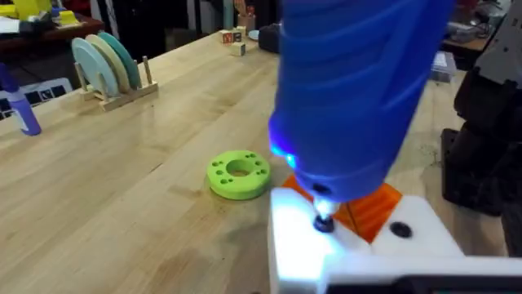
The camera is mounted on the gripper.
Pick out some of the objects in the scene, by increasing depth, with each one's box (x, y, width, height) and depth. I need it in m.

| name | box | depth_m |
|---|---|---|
| green ring | [207, 150, 64, 50] | 0.426 |
| purple bottle | [0, 63, 42, 73] | 0.462 |
| plate | [72, 38, 46, 58] | 0.526 |
| plate | [86, 34, 44, 59] | 0.528 |
| plate | [98, 32, 42, 57] | 0.570 |
| clear plastic container | [430, 51, 27, 31] | 0.742 |
| wooden letter block | [230, 42, 16, 14] | 0.825 |
| wooden letter block | [218, 30, 15, 14] | 0.913 |
| plate | [248, 30, 11, 11] | 0.967 |

